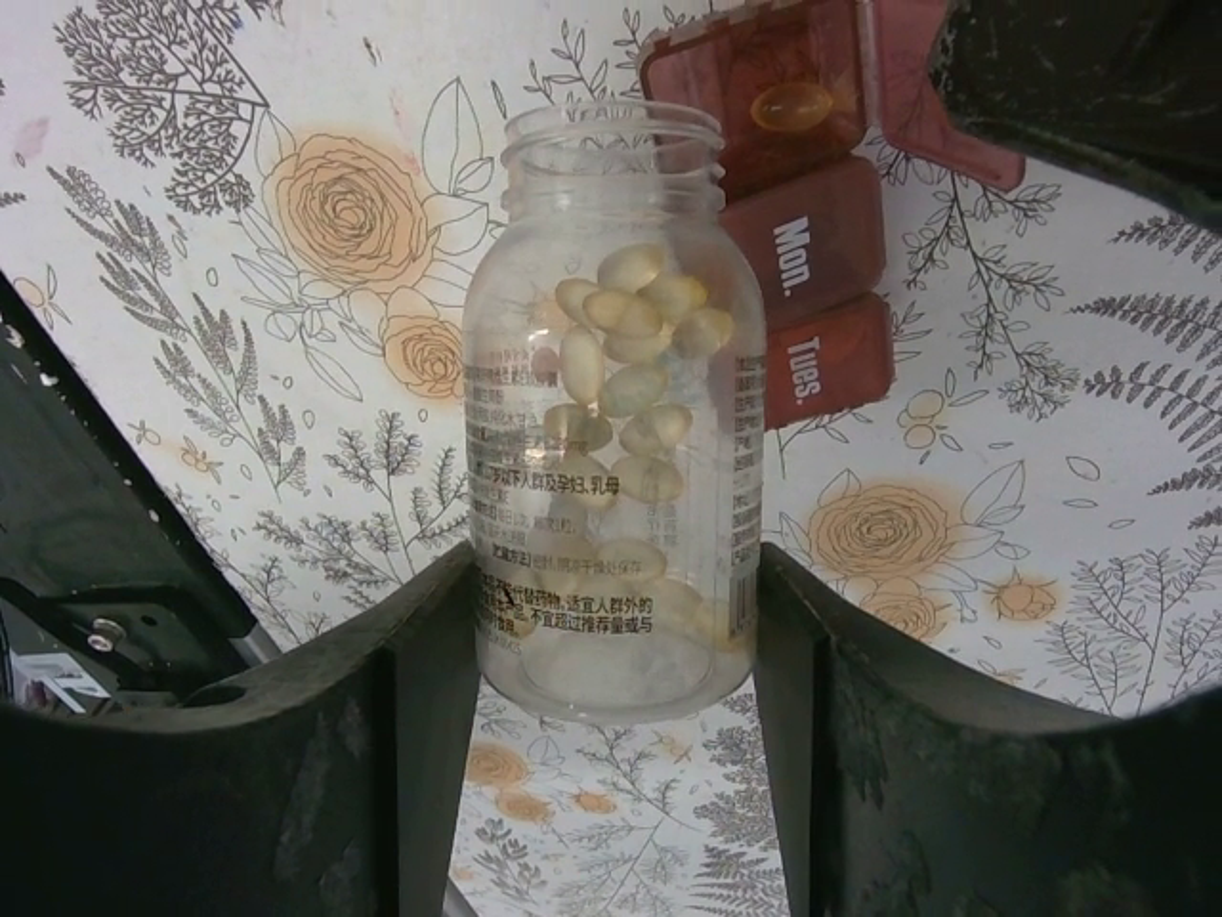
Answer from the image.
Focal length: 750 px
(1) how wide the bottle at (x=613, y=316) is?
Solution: The true width of the bottle at (x=613, y=316) is 46 millimeters.
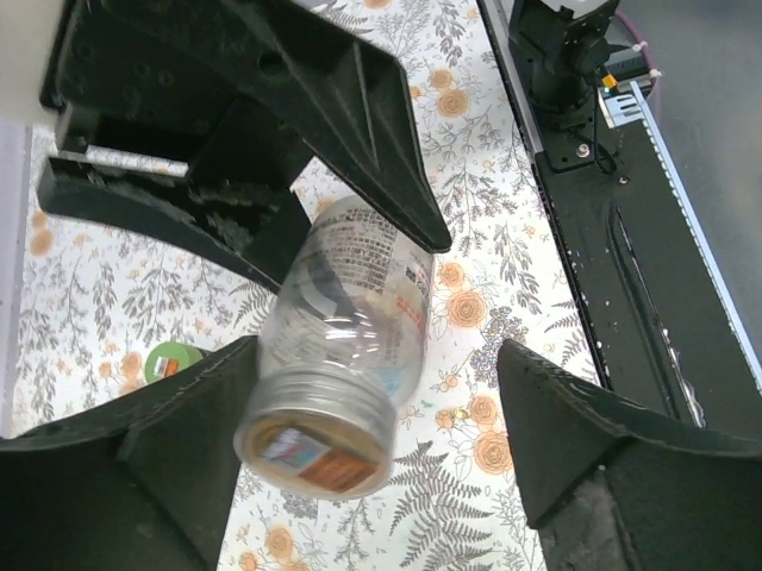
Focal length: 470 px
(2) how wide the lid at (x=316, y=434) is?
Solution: The true width of the lid at (x=316, y=434) is 35 millimeters.
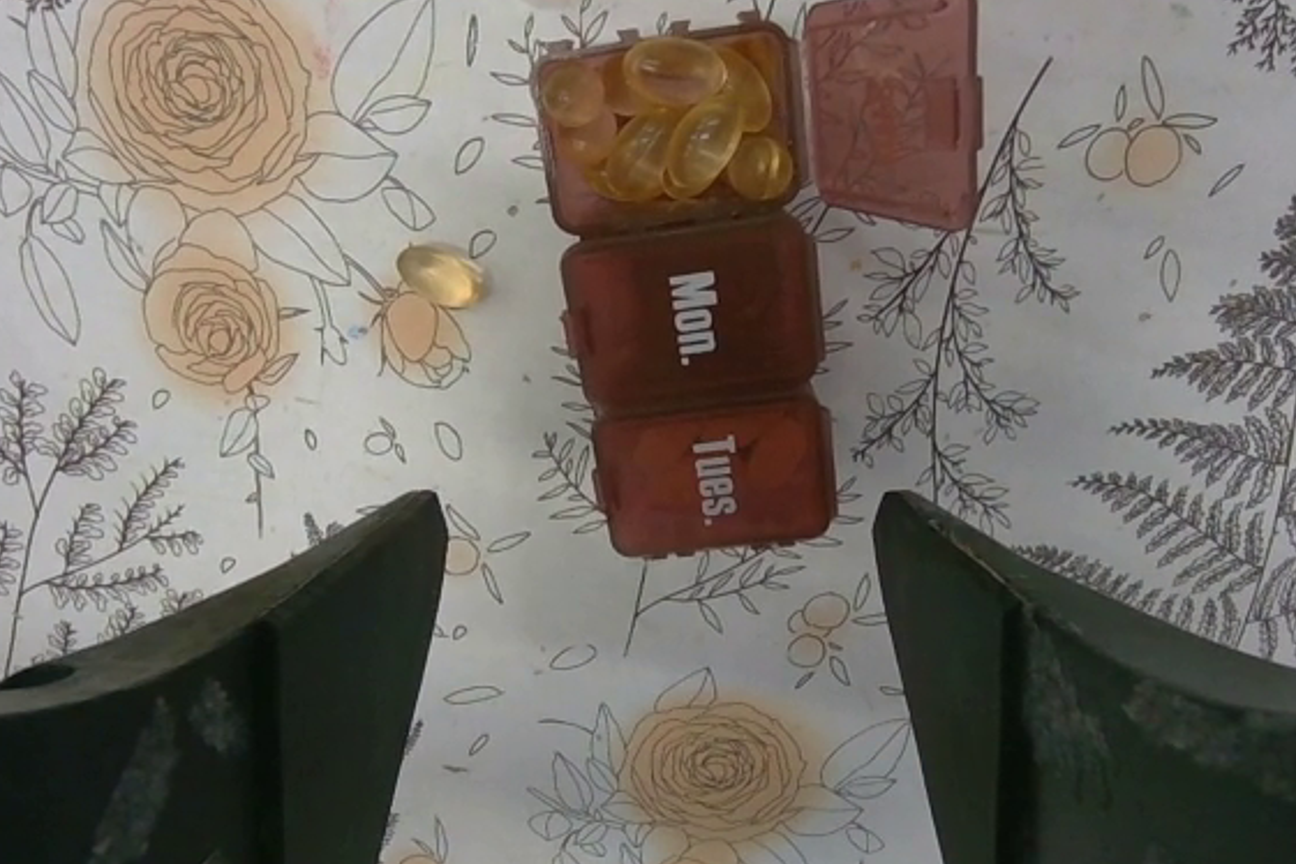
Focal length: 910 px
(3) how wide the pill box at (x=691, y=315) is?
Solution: The true width of the pill box at (x=691, y=315) is 28 millimeters.
